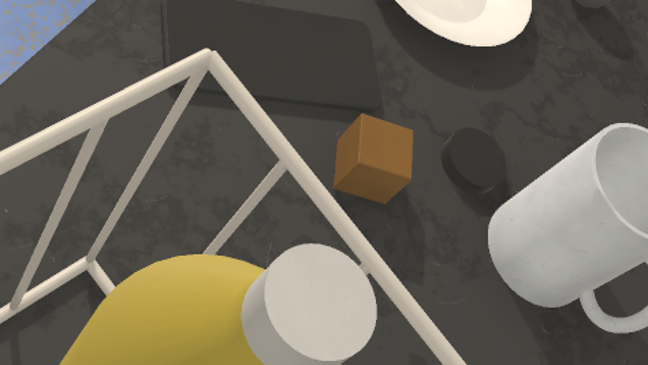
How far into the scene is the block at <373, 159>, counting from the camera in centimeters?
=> 61.7
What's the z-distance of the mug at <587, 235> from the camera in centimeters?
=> 59.8
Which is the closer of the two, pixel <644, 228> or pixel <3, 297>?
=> pixel <3, 297>
